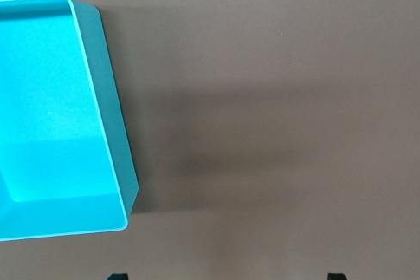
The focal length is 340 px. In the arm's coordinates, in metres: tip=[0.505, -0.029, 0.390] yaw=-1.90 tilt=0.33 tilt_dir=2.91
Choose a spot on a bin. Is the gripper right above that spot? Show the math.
Bin: at (110, 127)
Going straight down, the gripper lands at: (234, 90)
Offset right in the picture ≈ -0.168 m
Offset up in the picture ≈ -0.027 m
Picture right, in the arm's axes = (cos(yaw), sin(yaw)) = (cos(-1.90), sin(-1.90)) = (-0.323, -0.946)
Picture up, in the arm's axes = (-sin(yaw), cos(yaw)) = (0.946, -0.323)
Move = offset right × picture right + offset up × picture up = -0.168 × (-0.323, -0.946) + (-0.027) × (0.946, -0.323) = (0.029, 0.168) m
Goal = tip + move = (0.505, -0.029) + (0.029, 0.168) = (0.534, 0.139) m
Distance to move = √(0.029² + 0.168²) = 0.170 m
Lined up (within 0.02 m)? 0.170 ≥ 0.02, so no
